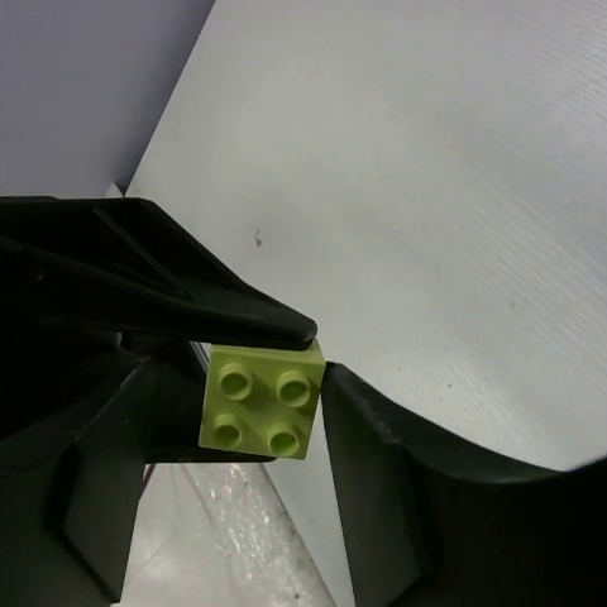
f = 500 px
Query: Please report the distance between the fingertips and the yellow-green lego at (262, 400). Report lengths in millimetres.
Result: 15 millimetres in a straight line.
